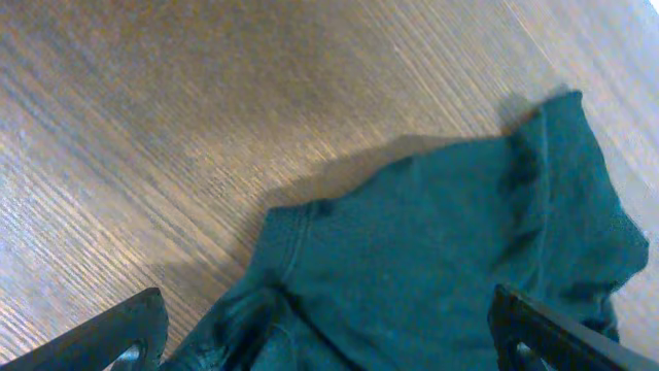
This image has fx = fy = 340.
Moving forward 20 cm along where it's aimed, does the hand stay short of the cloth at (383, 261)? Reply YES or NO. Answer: NO
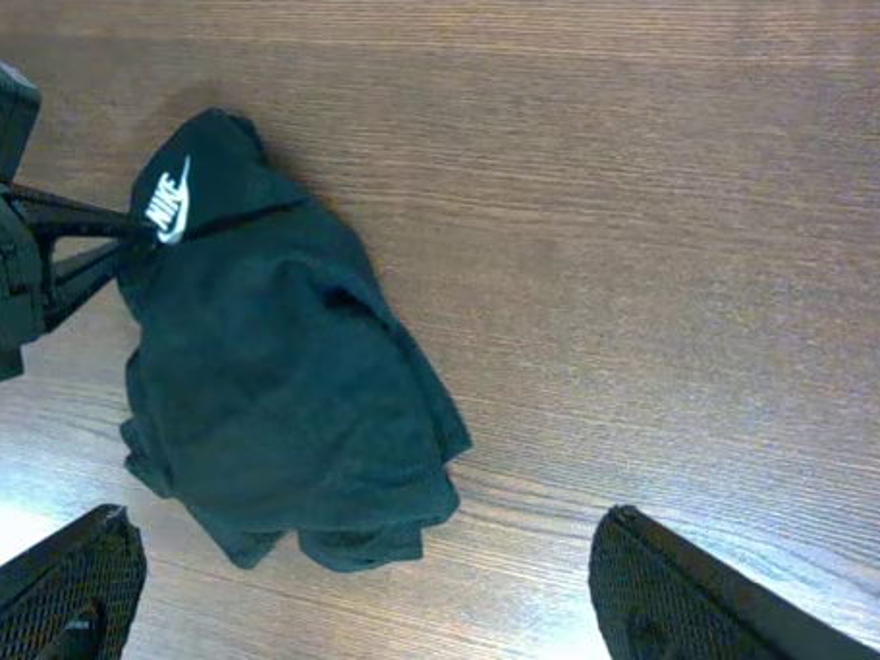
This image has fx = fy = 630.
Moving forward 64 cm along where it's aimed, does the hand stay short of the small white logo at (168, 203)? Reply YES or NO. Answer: NO
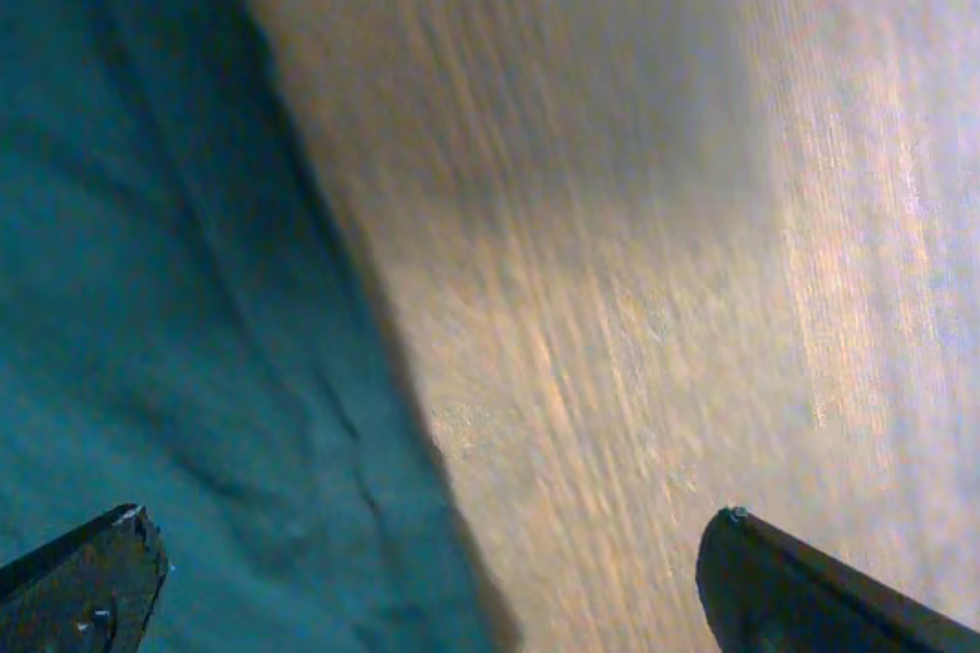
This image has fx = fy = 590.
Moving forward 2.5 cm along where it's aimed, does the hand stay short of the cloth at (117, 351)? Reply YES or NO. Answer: YES
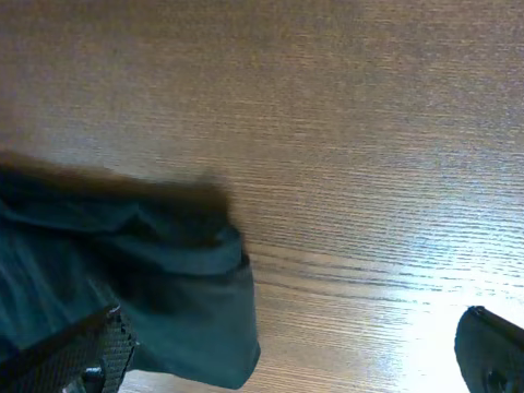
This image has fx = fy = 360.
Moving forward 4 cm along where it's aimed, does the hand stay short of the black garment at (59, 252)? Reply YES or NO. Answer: YES
